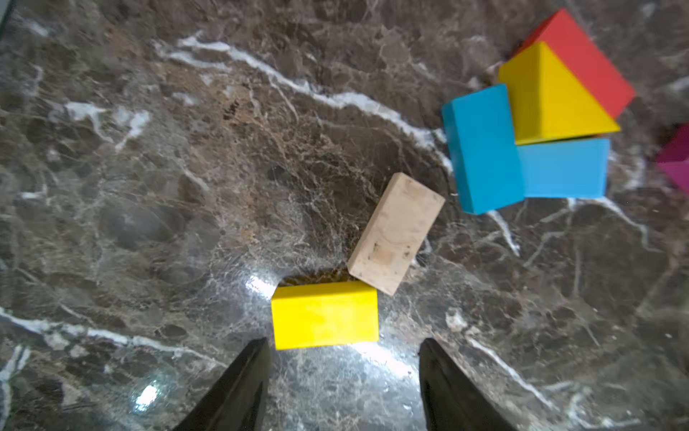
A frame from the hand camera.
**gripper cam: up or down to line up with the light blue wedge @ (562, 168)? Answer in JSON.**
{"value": "up"}

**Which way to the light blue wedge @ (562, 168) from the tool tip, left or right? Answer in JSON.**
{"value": "right"}

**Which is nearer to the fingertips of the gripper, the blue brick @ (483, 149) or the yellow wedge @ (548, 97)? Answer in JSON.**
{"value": "blue brick"}

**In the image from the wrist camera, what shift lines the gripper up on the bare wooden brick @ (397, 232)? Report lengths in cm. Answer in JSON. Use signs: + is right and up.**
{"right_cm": 3.0, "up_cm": 2.0}

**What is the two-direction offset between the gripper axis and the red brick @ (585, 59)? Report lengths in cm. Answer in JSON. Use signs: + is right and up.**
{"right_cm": 12.6, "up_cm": 9.9}

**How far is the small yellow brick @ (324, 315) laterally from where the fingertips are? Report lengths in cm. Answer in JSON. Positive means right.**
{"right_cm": -1.0}

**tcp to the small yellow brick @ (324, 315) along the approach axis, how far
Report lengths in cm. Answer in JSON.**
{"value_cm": 3.6}

